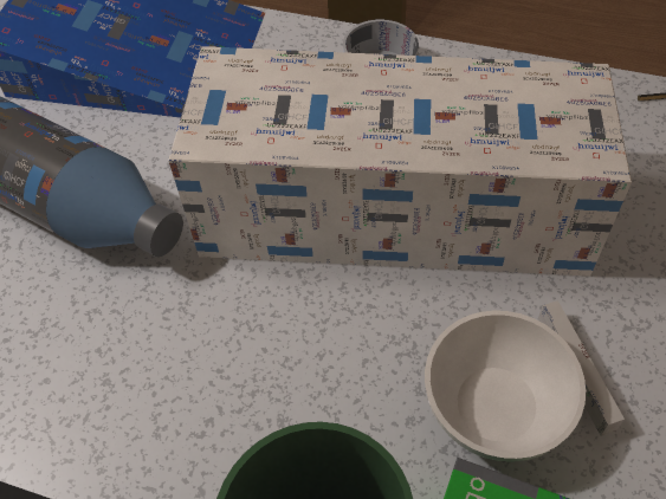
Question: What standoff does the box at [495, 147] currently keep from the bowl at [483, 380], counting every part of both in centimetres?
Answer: roughly 5.0cm

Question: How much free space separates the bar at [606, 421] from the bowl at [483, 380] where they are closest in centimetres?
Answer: roughly 1.0cm

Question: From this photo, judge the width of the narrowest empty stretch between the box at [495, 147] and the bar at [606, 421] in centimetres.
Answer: roughly 2.9cm

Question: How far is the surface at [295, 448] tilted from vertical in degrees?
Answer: roughly 0°

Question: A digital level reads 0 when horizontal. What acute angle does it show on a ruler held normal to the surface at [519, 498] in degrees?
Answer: roughly 90°

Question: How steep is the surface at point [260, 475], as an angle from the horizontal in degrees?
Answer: roughly 90°

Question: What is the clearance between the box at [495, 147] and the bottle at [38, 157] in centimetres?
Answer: roughly 0.6cm

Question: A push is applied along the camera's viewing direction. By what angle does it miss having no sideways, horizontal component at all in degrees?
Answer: roughly 35°

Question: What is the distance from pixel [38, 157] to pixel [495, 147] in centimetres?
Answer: roughly 27.5cm

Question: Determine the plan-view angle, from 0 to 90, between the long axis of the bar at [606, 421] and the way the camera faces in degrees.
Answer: roughly 14°

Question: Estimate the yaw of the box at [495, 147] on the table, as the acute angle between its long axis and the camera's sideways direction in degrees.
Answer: roughly 5°

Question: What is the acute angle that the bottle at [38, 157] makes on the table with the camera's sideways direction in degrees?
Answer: roughly 32°

